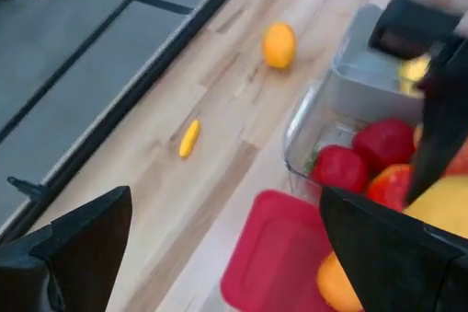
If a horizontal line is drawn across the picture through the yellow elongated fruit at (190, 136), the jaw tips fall below it.
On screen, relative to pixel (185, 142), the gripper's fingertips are lower.
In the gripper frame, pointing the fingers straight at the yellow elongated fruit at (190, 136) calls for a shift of 2.4 cm to the left and 8.0 cm down.
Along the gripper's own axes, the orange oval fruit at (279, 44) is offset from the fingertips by 11.0 cm to the right, 5.1 cm up and 38.2 cm forward.
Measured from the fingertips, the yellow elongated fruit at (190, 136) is 34.3 cm away.
